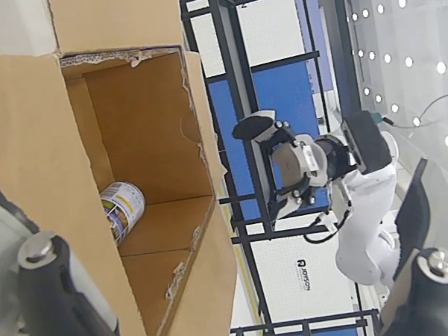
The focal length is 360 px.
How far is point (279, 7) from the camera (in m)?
2.987
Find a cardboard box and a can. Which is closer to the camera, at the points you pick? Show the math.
Cardboard box: pixel (115, 104), depth ~ 52.6 cm
Can: pixel (122, 202), depth ~ 44.6 cm
Depths: 44.6 < 52.6
Closer: can
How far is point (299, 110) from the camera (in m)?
3.229
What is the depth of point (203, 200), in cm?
54.3
